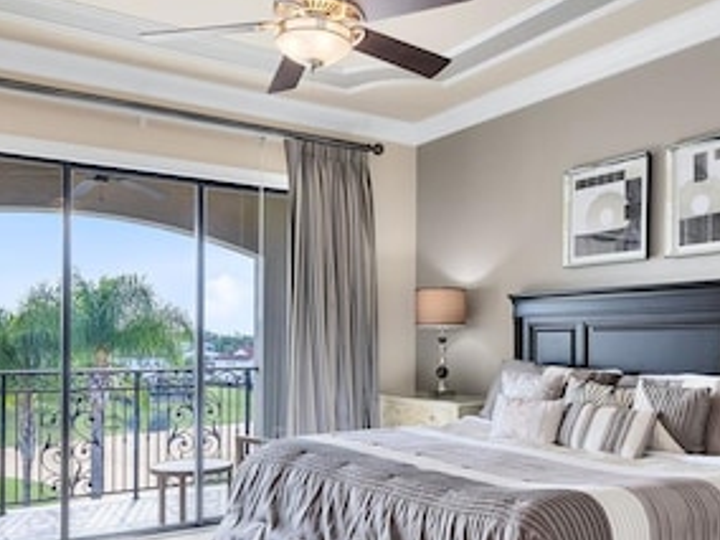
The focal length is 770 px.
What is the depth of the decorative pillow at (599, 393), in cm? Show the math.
Edge pixels: (565, 389), (634, 392)
True size ≈ 35.1 cm
Apparent size = sqrt((634 - 565)^2 + (392 - 389)^2) = 69 px
Depth = focal length * true size / apparent size = 770 * 35.1 / 69 = 391.7 cm
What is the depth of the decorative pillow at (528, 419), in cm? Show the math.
Edge pixels: (490, 423), (561, 423)
True size ≈ 35.6 cm
Apparent size = 561 - 490 = 71 px
Depth = focal length * true size / apparent size = 770 * 35.6 / 71 = 386.1 cm
